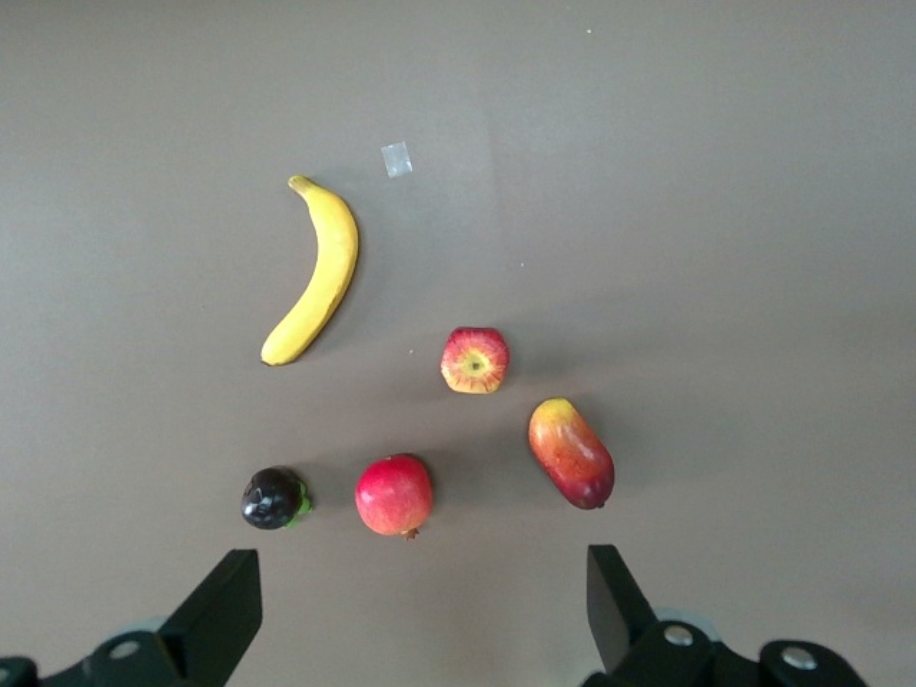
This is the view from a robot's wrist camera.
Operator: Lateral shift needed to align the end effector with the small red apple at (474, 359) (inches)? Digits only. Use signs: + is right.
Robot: 0.8
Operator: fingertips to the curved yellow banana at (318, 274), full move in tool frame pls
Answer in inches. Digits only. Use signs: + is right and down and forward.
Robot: -5.1, -4.0, 14.9
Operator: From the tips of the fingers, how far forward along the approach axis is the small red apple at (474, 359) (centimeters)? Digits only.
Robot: 35.5
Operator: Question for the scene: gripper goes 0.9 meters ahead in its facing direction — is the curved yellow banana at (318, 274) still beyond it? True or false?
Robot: False.
